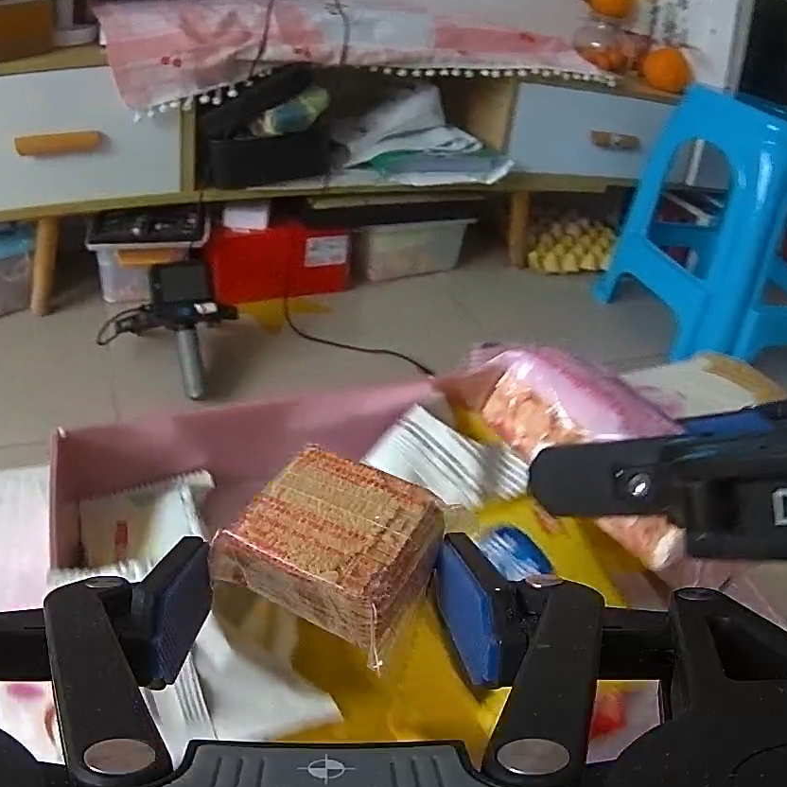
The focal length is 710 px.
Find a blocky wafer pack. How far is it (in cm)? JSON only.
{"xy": [330, 556], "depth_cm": 14.1}
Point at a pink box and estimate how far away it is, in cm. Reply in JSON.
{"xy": [177, 449], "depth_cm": 31.1}
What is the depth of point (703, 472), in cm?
11.1
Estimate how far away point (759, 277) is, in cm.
95.5
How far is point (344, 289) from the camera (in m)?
1.192
